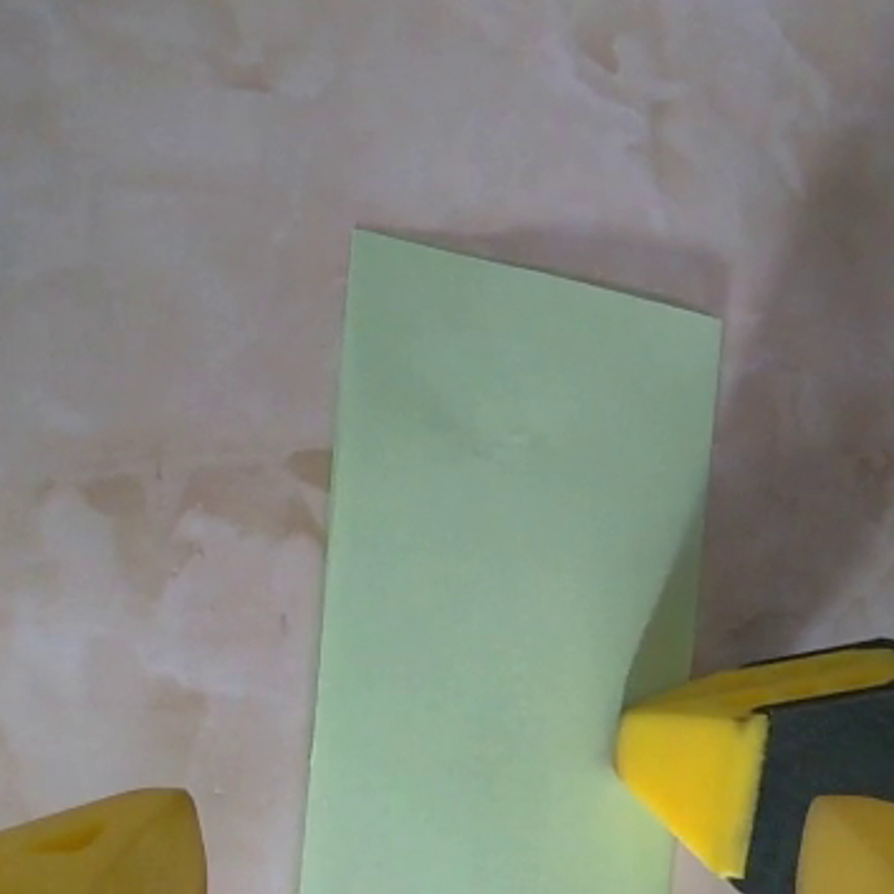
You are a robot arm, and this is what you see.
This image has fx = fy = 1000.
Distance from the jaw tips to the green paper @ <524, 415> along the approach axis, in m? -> 0.126
